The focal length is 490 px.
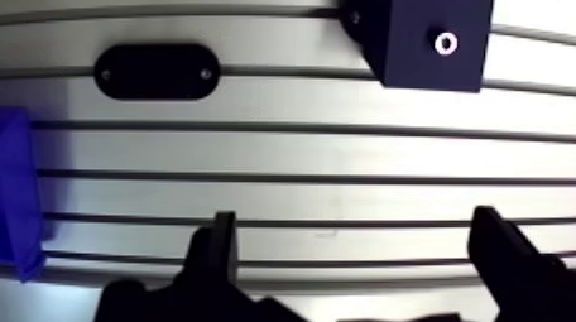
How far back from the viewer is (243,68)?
15.51 inches

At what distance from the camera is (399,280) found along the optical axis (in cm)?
50.5

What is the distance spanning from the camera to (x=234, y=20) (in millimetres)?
367

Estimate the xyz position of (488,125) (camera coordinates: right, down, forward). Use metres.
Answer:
(0.185, -0.033, 0.421)

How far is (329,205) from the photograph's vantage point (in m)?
0.453

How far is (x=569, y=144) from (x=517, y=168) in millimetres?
65

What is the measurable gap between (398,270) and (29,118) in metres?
0.399

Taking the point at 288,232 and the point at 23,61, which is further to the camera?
the point at 288,232

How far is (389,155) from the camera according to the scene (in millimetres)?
431

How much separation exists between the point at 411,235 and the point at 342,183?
97 millimetres

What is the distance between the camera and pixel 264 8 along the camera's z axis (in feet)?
1.218

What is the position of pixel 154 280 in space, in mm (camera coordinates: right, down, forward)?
(-140, 127, 488)

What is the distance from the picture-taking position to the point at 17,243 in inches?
14.80

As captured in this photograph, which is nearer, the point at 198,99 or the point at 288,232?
the point at 198,99

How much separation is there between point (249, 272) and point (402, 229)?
0.527ft

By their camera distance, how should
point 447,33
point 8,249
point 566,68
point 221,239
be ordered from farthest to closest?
1. point 8,249
2. point 566,68
3. point 447,33
4. point 221,239

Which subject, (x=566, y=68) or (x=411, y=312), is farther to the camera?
(x=411, y=312)

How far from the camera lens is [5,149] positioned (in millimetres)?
345

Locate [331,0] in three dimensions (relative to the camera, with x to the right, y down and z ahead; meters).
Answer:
(0.034, -0.125, 0.363)

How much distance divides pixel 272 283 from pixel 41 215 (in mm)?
247

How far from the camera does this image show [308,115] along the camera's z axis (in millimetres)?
409

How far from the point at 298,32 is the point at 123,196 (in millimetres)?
221

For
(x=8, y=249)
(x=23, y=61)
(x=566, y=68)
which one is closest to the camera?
(x=23, y=61)
